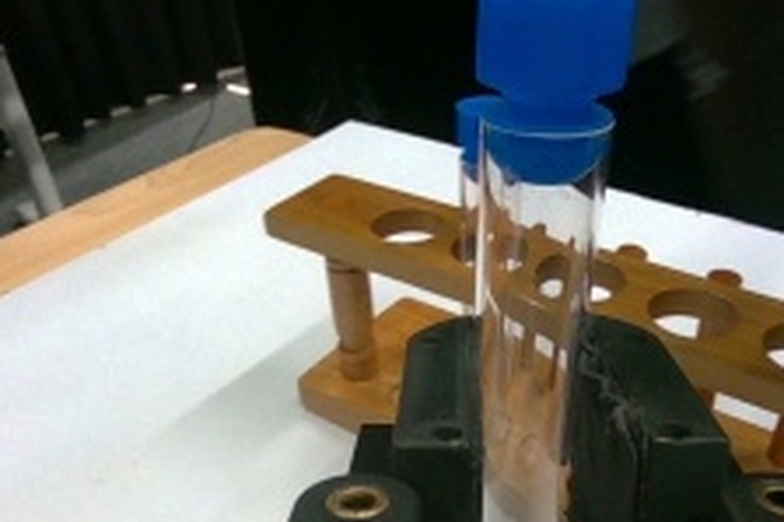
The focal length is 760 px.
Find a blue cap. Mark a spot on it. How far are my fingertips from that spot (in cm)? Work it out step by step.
Where the fingertips would meet: pixel (520, 408), depth ≈ 11.4 cm
Blue cap: pixel (554, 15), depth ≈ 6.1 cm
Forward = object depth - fingertip depth = 6.1 - 11.4 = -5.3 cm
Right of the fingertips ≈ -0.2 cm
Down from the fingertips ≈ -3.5 cm
Total distance = √(forward² + right² + down²) = √((-5.3)² + (-0.2)² + (-3.5)²) = 6.4 cm
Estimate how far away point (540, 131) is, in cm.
6.7
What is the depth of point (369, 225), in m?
0.234
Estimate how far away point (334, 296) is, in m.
0.265
